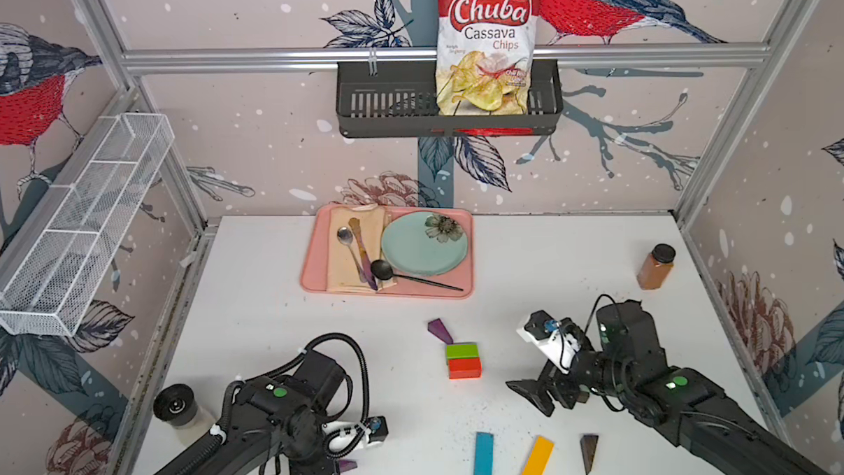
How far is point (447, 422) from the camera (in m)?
0.907
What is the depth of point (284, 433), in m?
0.594
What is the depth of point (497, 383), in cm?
95.5
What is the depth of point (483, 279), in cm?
110.7
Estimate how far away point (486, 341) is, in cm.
101.2
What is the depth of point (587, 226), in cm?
126.4
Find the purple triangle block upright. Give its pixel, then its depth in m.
(436, 327), 1.006 m
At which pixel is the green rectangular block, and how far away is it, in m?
(452, 350), 0.983 m
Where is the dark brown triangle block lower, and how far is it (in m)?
(589, 441), 0.859 m
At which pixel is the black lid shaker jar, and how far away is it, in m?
(182, 407), 0.810 m
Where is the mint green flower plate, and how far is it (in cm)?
(424, 243), 116.5 cm
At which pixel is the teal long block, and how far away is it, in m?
(484, 441), 0.877 m
